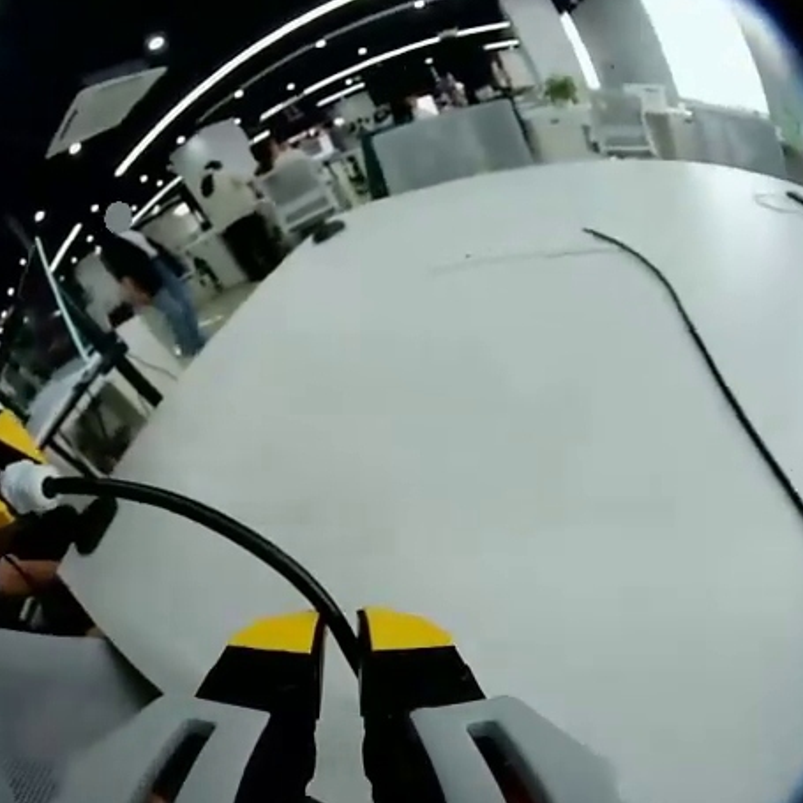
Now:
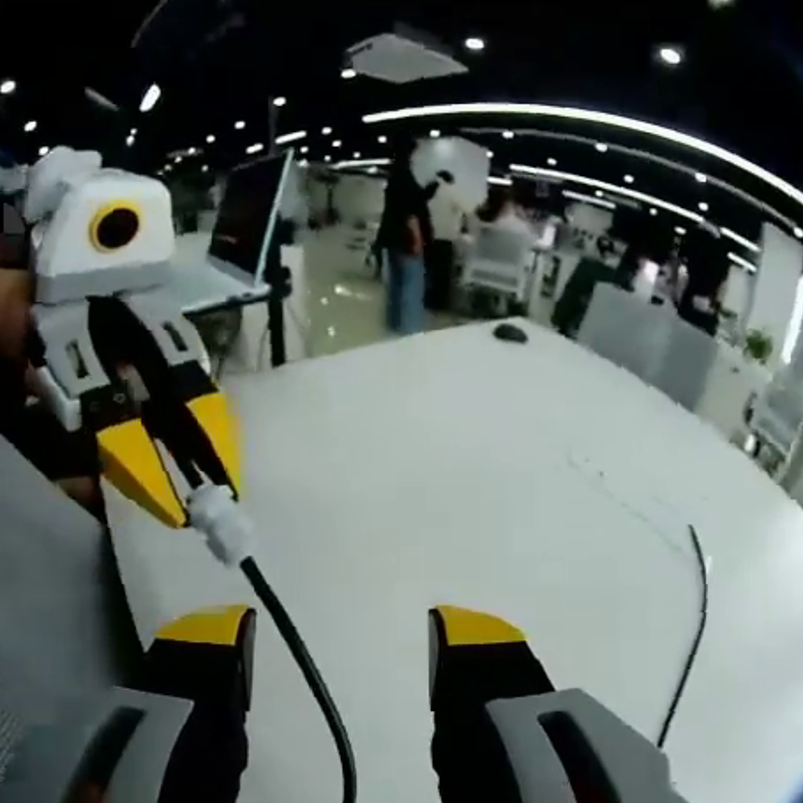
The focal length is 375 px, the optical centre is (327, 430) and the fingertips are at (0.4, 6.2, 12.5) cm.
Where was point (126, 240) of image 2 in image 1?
out of view
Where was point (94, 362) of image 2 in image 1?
out of view
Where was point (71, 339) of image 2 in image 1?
out of view
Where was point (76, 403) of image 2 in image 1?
out of view
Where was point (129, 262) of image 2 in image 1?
out of view
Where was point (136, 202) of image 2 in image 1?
out of view
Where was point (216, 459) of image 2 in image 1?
[13, 450]
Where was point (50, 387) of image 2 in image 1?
out of view
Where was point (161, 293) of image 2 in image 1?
out of view
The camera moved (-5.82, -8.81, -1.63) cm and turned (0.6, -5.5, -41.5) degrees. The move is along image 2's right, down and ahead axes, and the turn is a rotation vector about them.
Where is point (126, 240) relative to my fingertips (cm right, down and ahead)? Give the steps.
Match in image 1: out of view, so can't triangulate
Depth ≈ 15.4 cm
Right of the camera ≈ -10.3 cm
Down from the camera ≈ -9.7 cm
From the fingertips = (right, down, depth) − fingertips = (-10.3, -9.7, 15.4) − (0.4, 6.2, 12.5) = (-10.7, -15.9, 2.9) cm
Between the fingers? no
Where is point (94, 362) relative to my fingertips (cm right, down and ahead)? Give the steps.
Match in image 1: out of view, so can't triangulate
Depth ≈ 14.4 cm
Right of the camera ≈ -10.6 cm
Down from the camera ≈ -3.1 cm
From the fingertips = (right, down, depth) − fingertips = (-10.6, -3.1, 14.4) − (0.4, 6.2, 12.5) = (-11.0, -9.3, 1.9) cm
Between the fingers? no
